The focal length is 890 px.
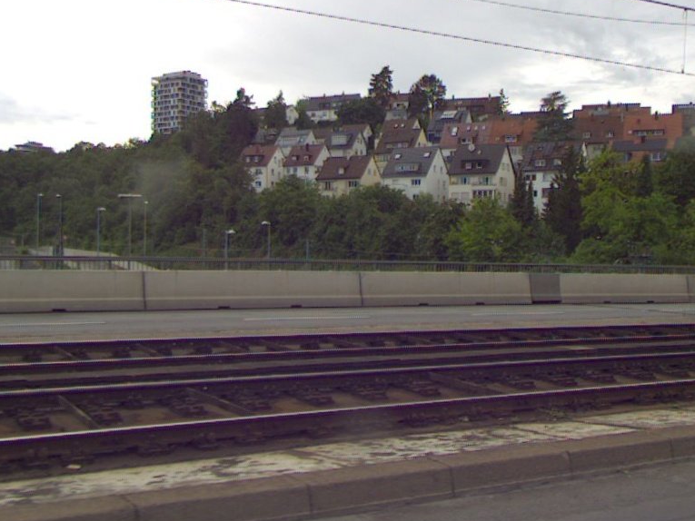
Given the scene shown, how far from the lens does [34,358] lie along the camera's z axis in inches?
391

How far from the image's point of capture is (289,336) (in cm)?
1349

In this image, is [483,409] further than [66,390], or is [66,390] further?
[483,409]

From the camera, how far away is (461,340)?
13384mm

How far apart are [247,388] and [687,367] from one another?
6.29 meters

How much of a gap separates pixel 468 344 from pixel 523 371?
8.86 feet

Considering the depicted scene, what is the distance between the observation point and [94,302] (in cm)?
1996

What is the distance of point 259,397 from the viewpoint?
8398 millimetres

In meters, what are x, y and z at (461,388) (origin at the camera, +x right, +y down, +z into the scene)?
(1.20, 1.32, 9.65)

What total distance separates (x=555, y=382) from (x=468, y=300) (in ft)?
49.2

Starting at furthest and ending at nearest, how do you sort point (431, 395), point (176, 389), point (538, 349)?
1. point (538, 349)
2. point (431, 395)
3. point (176, 389)

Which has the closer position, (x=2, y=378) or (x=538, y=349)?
(x=2, y=378)

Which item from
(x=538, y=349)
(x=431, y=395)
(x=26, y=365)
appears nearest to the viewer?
(x=431, y=395)

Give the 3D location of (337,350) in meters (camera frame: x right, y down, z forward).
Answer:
(-0.16, 1.18, 12.18)

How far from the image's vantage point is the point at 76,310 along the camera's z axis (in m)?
18.3

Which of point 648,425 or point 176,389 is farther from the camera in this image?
point 176,389

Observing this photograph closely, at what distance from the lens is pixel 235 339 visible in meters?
13.0

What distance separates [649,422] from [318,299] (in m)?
15.7

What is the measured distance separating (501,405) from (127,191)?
180 feet

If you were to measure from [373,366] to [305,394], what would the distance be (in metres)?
1.25

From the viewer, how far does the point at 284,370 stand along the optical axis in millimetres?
9061

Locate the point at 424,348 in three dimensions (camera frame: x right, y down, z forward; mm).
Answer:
(976, 1098, 11667)

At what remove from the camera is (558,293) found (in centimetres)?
2774
